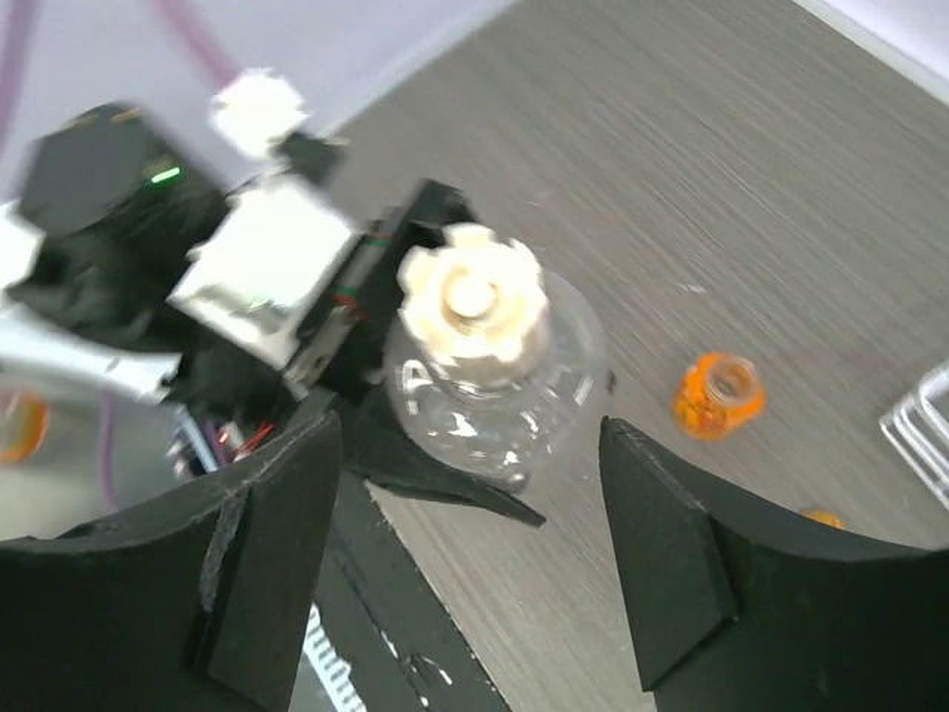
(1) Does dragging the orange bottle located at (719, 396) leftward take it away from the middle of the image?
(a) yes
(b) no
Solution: (b) no
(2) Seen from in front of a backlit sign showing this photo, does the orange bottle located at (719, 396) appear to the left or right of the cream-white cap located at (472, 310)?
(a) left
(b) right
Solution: (b) right
